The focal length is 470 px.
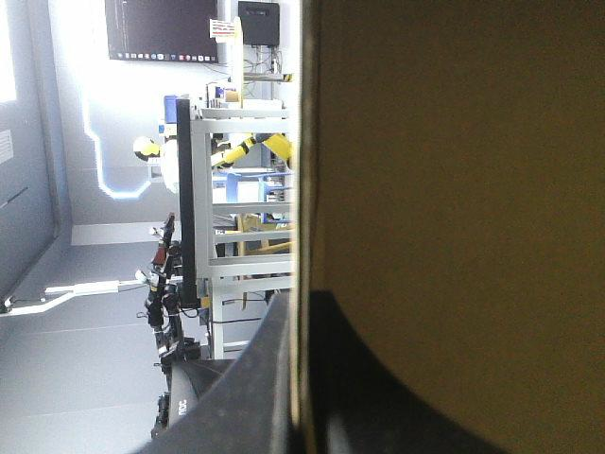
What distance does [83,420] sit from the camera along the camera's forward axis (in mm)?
3114

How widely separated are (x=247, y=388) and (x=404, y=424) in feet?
0.083

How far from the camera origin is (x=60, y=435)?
117.94 inches

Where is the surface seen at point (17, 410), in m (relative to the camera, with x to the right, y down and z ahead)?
(-1.856, 1.369, 3.114)

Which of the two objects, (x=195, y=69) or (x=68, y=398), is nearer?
(x=68, y=398)

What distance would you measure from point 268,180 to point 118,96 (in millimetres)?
2278

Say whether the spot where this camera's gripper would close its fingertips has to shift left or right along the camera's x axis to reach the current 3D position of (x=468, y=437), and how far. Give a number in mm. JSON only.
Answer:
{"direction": "right", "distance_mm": 20}

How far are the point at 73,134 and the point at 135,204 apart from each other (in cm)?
94.7

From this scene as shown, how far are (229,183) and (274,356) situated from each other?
3340 mm

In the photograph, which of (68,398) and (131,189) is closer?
(68,398)

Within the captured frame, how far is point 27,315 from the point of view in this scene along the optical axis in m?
3.943

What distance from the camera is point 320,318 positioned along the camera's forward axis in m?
0.100

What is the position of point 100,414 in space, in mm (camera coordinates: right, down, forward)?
(-1327, 1415, 3166)

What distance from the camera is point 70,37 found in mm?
4539

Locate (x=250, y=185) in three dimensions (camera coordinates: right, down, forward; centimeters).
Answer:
(-36.0, -13.3, 344.0)

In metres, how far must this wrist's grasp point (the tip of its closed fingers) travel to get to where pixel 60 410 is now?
3.692

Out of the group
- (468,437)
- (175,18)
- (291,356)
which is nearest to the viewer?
(468,437)

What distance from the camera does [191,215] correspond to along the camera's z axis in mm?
1277

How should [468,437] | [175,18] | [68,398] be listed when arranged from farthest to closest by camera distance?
[175,18], [68,398], [468,437]

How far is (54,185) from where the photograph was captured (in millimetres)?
4819

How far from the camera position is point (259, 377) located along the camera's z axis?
79mm

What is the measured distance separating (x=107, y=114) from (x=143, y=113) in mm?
349

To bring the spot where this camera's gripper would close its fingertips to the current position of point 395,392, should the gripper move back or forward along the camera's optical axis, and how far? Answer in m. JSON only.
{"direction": "back", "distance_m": 0.047}

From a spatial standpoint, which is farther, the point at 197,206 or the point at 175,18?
the point at 175,18

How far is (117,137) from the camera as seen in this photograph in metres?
4.898

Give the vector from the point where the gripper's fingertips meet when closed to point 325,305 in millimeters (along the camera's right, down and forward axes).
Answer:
(5, -8, -14)

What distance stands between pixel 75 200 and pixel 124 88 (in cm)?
131.0
